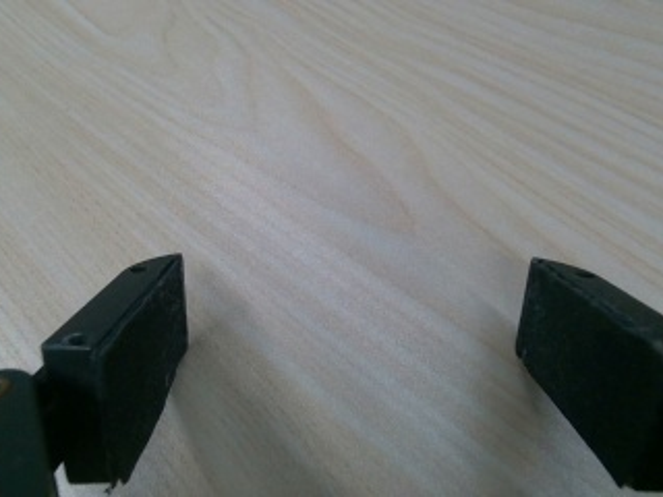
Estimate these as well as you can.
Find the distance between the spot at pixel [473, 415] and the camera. The z-distance from the camera to the spot at pixel [473, 415] is 0.100 metres.
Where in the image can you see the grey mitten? I don't see the grey mitten anywhere in the frame.
